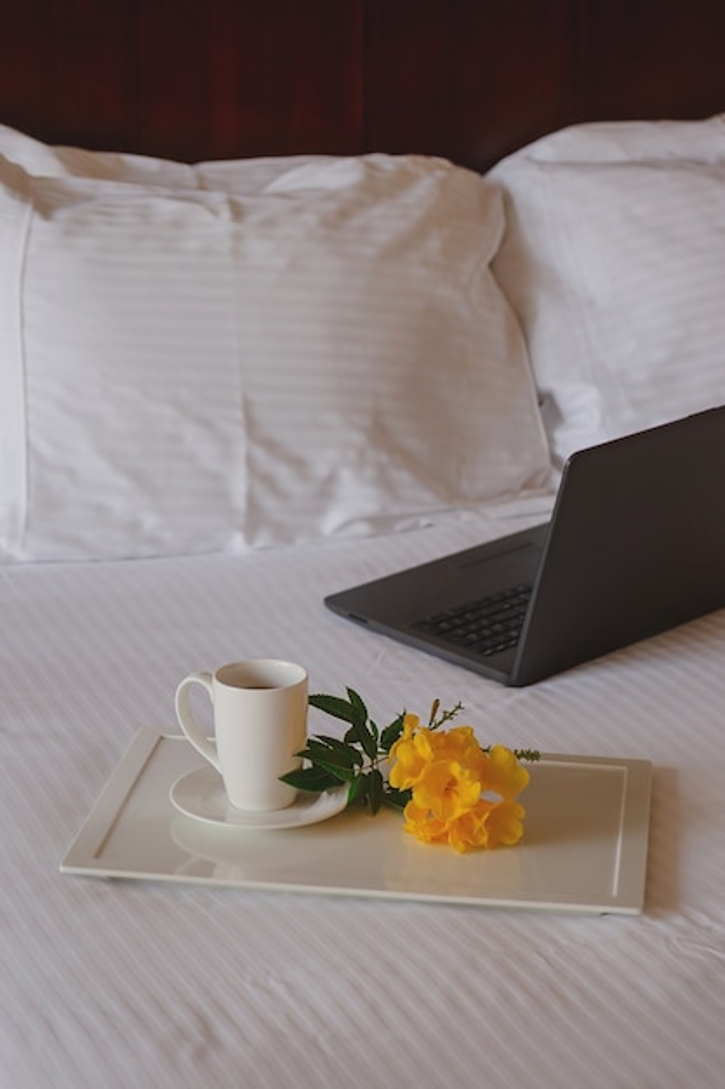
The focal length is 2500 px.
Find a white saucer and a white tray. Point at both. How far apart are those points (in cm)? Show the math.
White saucer: at (219, 811), depth ~ 192.5 cm
White tray: at (379, 849), depth ~ 188.7 cm
Difference in the image plane ~ 12.5 cm
Depth difference = 192.5 - 188.7 = 3.8 cm
Straight-line distance = sqrt(difference in the image plane**2 + depth difference**2) = sqrt(12.5**2 + 3.8**2) = 13.1 cm
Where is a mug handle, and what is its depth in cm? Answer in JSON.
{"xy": [190, 719], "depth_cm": 195.4}
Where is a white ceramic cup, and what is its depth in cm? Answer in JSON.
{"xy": [251, 728], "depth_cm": 187.9}
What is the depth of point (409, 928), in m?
1.821
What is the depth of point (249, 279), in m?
2.628
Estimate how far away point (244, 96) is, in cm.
300.6
